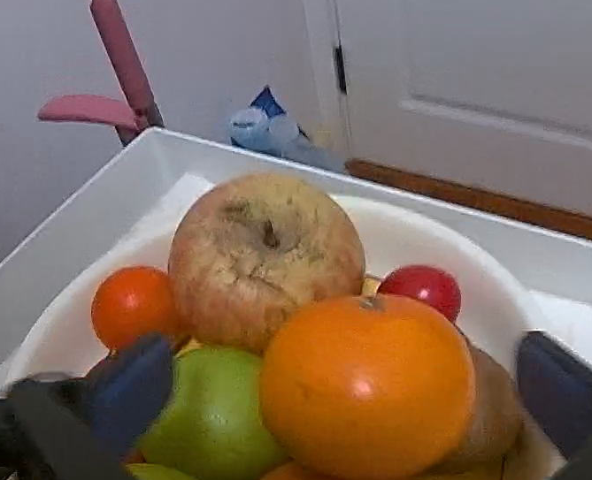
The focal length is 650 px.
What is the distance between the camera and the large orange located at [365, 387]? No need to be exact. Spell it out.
Six inches.

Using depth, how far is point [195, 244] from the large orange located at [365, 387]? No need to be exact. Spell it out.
Four inches.

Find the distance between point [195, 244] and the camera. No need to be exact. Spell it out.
Nine inches.

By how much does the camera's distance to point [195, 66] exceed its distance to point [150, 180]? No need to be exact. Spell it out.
Twenty-nine inches.

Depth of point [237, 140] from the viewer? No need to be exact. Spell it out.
Thirty-five inches.

